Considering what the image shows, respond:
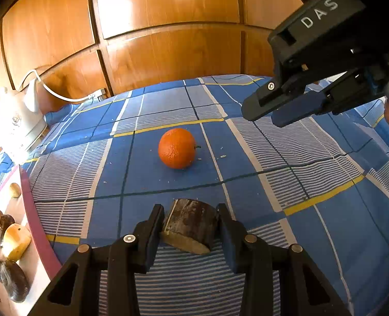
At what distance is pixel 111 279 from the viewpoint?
4.1cm

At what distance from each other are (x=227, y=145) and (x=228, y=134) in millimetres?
21

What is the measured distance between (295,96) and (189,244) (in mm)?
110

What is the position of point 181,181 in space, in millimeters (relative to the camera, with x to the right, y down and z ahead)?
(-12, 22, 147)

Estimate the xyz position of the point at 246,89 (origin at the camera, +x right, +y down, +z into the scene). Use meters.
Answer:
(0.115, -0.152, 0.313)

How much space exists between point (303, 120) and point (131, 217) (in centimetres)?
29.3

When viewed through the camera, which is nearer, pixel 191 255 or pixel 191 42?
pixel 191 255

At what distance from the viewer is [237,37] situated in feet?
1.098

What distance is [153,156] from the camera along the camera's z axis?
17.4 cm

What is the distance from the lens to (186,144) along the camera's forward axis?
0.141 m

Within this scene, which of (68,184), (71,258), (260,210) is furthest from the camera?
(68,184)

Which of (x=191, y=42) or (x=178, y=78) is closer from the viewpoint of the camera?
(x=191, y=42)

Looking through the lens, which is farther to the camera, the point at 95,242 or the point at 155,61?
the point at 155,61

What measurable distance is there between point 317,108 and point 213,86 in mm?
262

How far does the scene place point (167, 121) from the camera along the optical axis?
0.742 feet

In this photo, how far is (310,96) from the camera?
9.9 centimetres

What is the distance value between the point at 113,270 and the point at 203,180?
0.111 m

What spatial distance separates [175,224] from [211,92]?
277 millimetres

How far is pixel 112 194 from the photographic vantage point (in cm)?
13.6

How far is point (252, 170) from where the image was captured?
151 mm

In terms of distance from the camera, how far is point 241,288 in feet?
0.242

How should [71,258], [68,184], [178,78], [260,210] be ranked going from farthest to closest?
[178,78], [68,184], [260,210], [71,258]

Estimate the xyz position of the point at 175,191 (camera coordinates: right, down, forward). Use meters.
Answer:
(-0.017, 0.029, 0.139)
